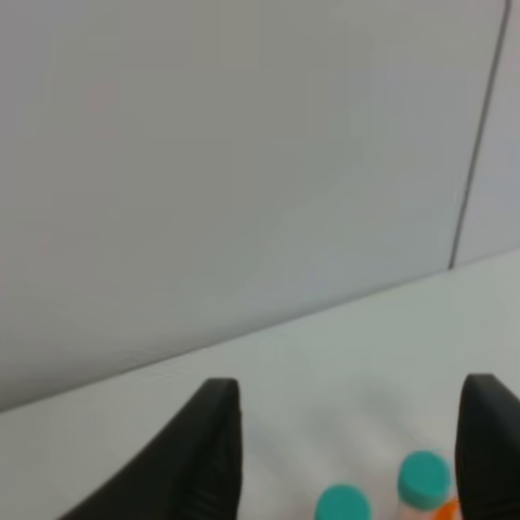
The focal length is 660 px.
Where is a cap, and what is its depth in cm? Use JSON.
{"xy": [341, 503], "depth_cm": 25.0}
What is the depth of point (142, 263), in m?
0.40
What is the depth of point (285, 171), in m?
0.40
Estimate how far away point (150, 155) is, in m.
0.35
